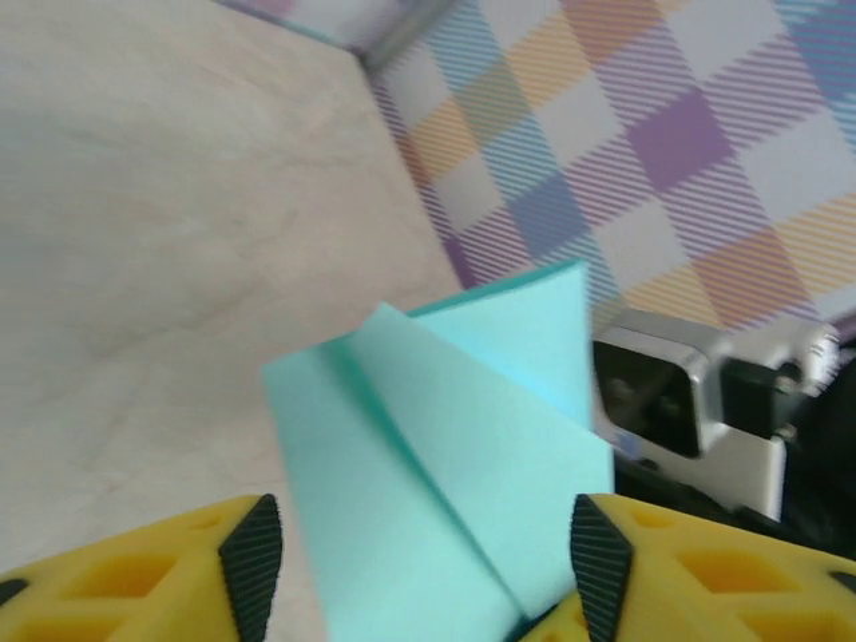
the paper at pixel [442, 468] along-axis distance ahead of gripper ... 1.4 inches
